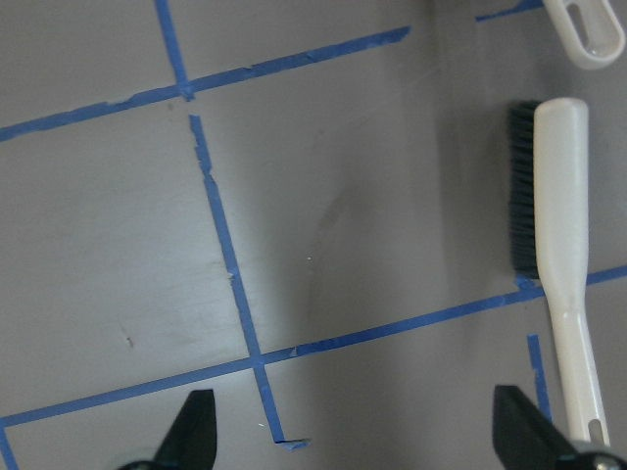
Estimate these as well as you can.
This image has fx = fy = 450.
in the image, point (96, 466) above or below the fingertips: below
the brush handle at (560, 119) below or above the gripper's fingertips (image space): above
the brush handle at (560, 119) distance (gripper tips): 0.263 m
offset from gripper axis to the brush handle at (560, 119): right 0.157 m, up 0.121 m
